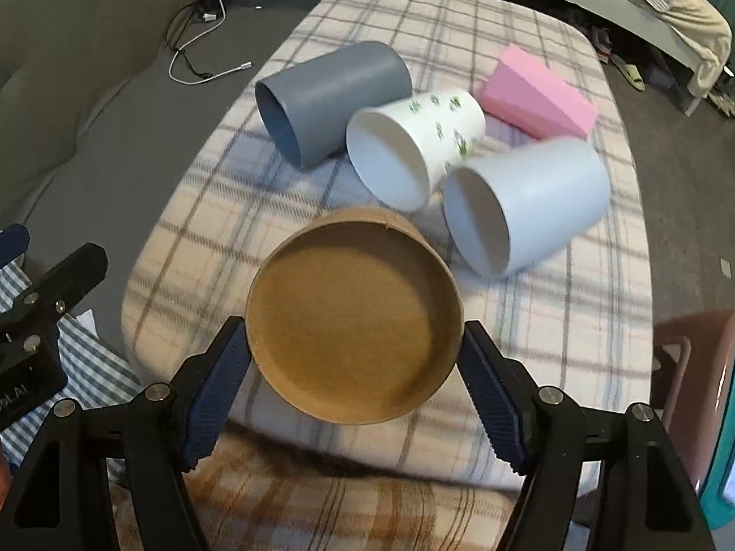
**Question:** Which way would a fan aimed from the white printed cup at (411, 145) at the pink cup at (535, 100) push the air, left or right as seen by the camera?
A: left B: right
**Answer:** B

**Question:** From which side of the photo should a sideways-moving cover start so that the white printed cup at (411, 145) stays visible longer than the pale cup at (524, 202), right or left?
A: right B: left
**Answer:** A

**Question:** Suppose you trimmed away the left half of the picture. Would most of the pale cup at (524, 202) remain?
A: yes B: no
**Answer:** A

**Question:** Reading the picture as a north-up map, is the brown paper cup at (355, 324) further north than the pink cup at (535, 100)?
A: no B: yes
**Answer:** A

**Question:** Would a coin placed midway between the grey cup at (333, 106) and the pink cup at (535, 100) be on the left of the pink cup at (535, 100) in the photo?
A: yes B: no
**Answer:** A

